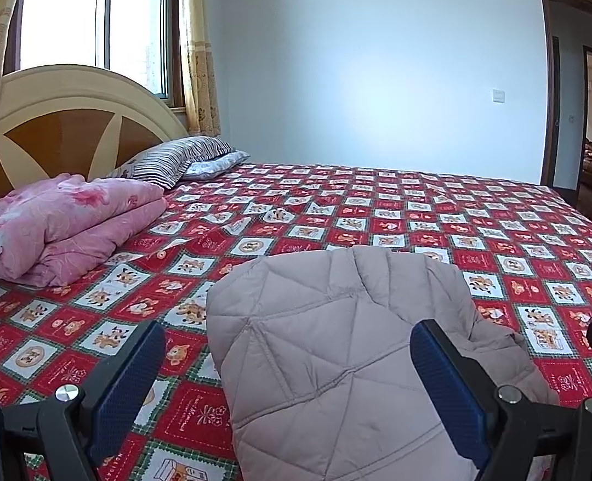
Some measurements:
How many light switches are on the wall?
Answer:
one
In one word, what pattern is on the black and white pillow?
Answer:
striped
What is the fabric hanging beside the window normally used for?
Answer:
covering the window
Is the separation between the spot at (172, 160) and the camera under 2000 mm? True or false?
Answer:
true
